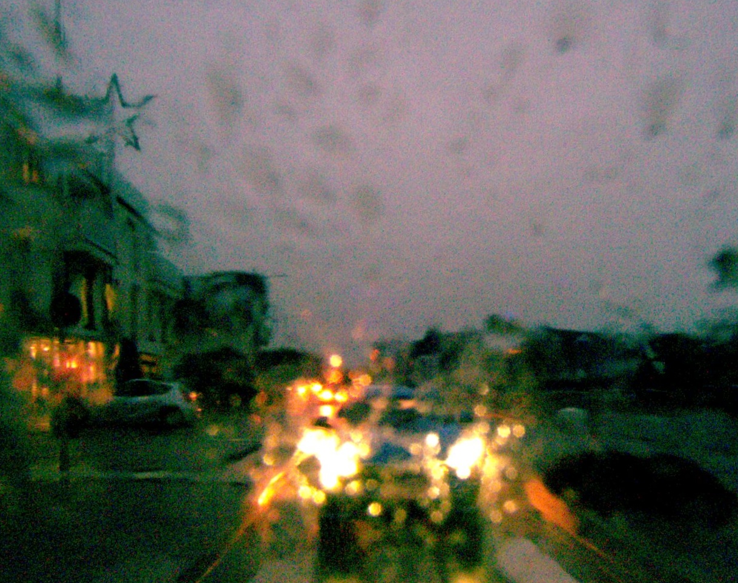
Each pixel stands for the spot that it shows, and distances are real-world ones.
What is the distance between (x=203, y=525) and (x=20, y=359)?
46.8ft

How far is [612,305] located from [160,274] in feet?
88.1

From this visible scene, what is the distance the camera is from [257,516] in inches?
269

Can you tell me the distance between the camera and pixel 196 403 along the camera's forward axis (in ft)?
58.9

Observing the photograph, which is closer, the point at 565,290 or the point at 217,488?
the point at 565,290

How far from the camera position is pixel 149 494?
794 centimetres

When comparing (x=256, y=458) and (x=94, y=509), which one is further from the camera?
(x=256, y=458)

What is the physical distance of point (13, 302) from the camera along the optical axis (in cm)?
1824

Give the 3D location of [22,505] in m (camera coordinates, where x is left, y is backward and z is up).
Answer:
(4.44, -7.21, -2.79)

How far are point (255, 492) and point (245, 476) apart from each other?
1.28m

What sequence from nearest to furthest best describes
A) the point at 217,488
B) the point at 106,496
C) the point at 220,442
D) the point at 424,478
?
the point at 424,478 < the point at 106,496 < the point at 217,488 < the point at 220,442

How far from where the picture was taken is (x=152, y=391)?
17.4 meters

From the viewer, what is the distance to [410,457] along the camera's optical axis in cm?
559

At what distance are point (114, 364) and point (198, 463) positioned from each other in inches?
571

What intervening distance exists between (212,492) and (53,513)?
197cm

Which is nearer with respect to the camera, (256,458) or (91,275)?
(256,458)

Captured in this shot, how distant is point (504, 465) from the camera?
10.4m

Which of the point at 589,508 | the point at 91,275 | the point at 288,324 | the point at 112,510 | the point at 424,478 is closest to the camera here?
the point at 424,478

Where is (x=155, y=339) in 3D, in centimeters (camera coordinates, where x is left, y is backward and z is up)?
(1126, -3092, -281)

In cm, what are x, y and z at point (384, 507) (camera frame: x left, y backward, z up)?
(-16, -507, -208)

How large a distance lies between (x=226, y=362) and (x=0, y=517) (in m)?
37.2

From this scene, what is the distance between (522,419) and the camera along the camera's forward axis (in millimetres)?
21351

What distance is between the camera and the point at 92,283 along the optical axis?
78.8 feet
